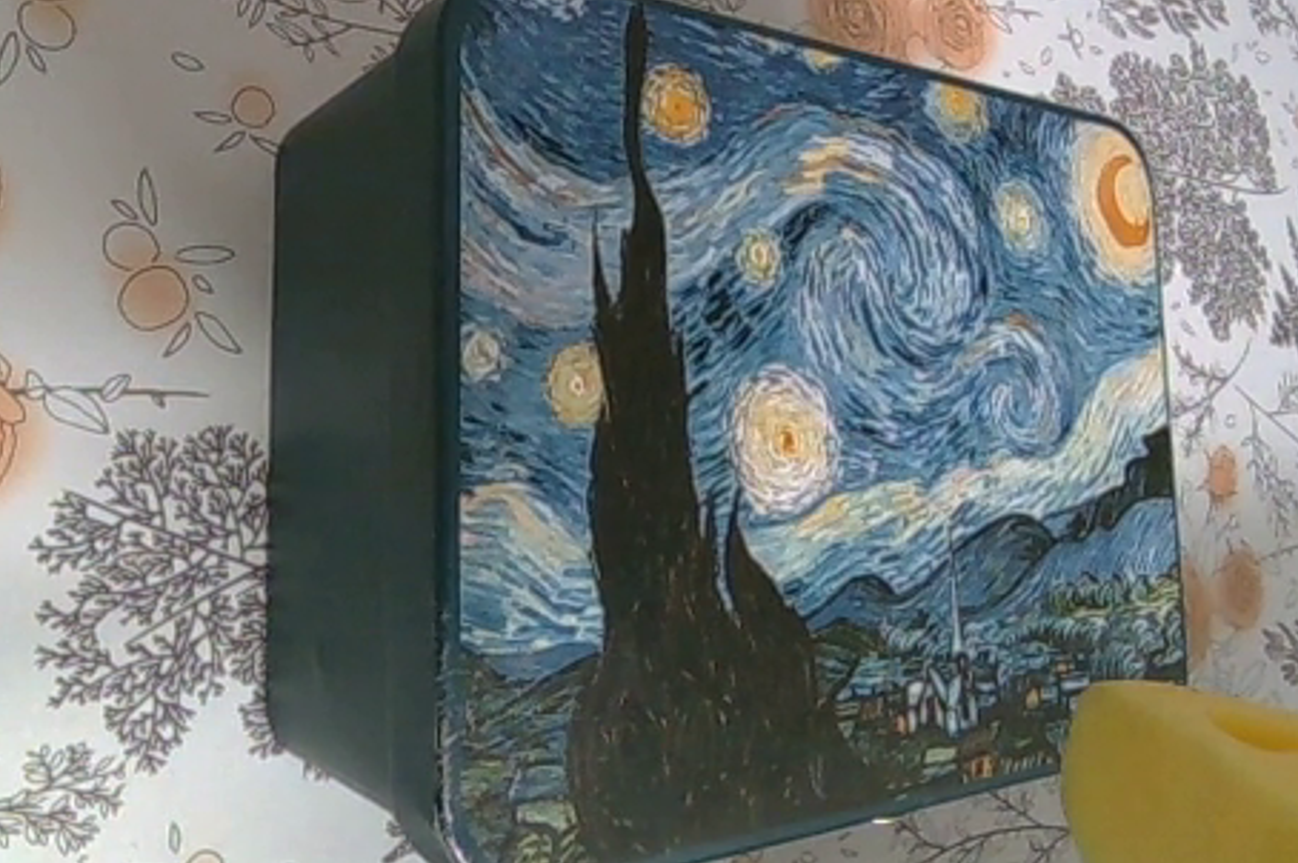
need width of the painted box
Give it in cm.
12.6 cm
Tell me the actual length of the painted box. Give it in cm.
18.2 cm
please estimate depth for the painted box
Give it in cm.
16.8 cm
